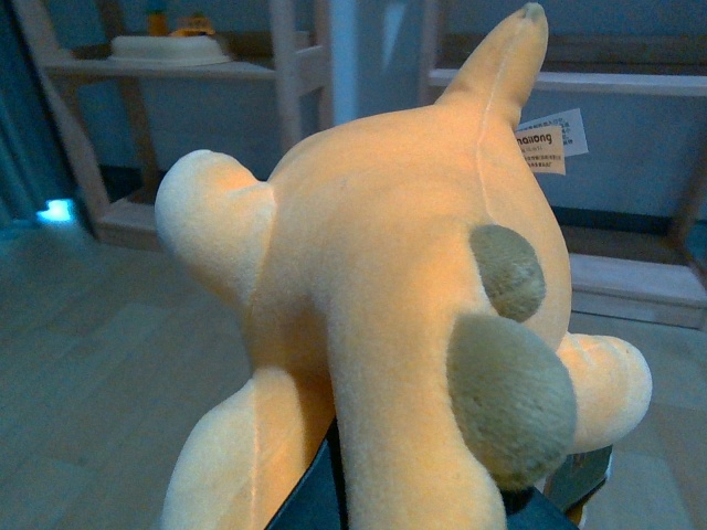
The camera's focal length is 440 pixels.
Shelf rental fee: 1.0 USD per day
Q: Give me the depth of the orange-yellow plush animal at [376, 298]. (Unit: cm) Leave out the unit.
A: 7.0
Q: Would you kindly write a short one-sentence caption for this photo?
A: A soft plush toy is held up in a dim room with wooden shelves behind it.
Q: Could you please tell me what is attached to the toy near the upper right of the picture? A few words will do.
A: Fabric label tags
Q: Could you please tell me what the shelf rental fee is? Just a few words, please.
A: 1.0 USD per day
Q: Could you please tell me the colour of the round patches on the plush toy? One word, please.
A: Gray
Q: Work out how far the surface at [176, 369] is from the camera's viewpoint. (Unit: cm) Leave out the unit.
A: 87.0
